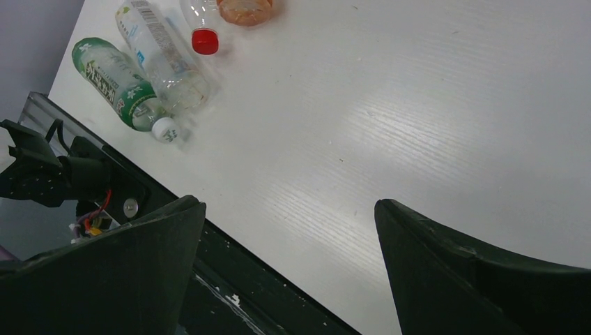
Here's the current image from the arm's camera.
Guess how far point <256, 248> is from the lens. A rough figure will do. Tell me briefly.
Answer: Point <256, 248> has a depth from the camera of 14 inches.
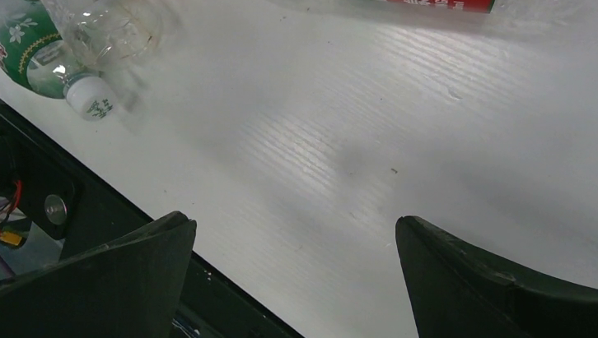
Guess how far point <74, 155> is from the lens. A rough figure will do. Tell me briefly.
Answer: Point <74, 155> has a depth from the camera of 13 inches.
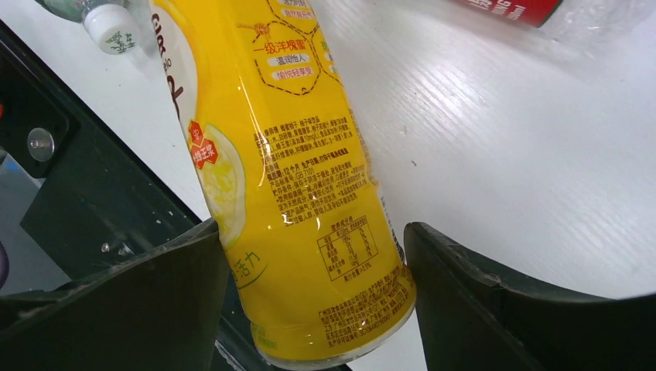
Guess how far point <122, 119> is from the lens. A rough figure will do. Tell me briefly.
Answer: Point <122, 119> has a depth from the camera of 11 inches.
